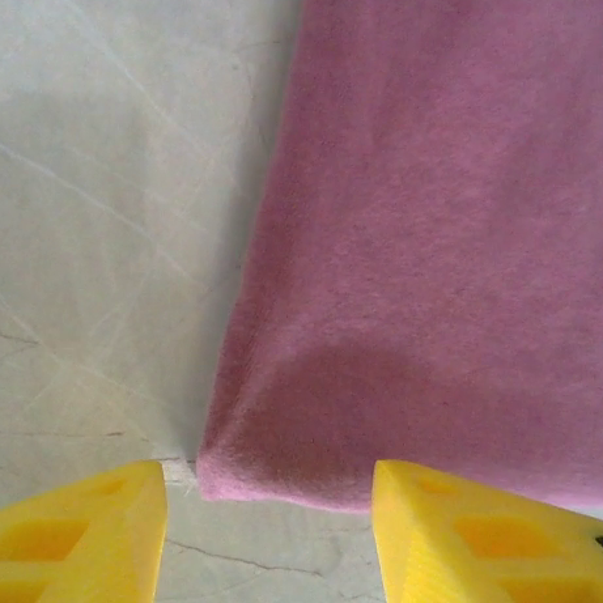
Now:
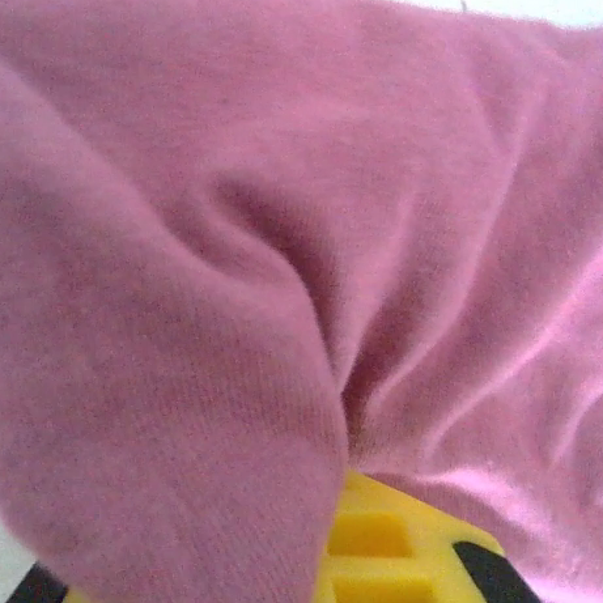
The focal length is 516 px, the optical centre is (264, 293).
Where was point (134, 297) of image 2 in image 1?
out of view
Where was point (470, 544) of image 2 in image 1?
on the gripper
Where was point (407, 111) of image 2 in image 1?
out of view
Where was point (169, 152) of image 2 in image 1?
out of view
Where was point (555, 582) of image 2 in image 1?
out of view
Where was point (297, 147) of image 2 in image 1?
out of view
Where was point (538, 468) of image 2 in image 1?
out of view
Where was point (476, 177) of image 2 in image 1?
out of view
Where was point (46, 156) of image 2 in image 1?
out of view
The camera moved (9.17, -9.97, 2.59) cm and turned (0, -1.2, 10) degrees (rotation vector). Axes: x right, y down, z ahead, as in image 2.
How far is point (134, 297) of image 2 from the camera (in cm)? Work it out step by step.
In image 1: out of view, so can't triangulate
Estimated depth ≈ 6.9 cm
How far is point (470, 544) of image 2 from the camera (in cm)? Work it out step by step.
In image 1: it moves with the camera, so can't triangulate
Estimated depth ≈ 6.2 cm
